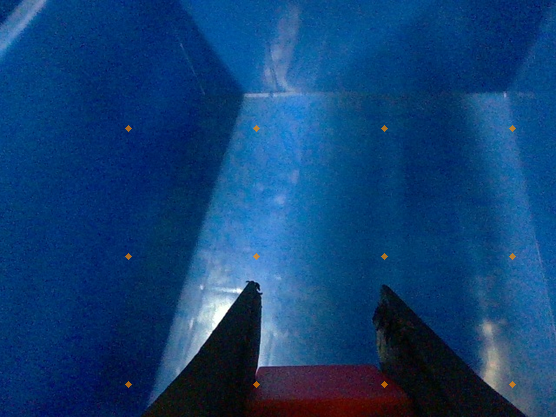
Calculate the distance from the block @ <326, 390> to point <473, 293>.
roughly 222 mm
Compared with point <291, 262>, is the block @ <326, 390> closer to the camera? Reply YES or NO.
YES
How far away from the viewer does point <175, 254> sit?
roughly 300 mm
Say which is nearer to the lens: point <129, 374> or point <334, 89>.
point <129, 374>
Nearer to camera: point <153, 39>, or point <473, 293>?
point <473, 293>
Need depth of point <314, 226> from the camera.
roughly 295 mm
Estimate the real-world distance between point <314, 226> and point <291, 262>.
roughly 38 mm
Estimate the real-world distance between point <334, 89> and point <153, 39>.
roughly 177 mm
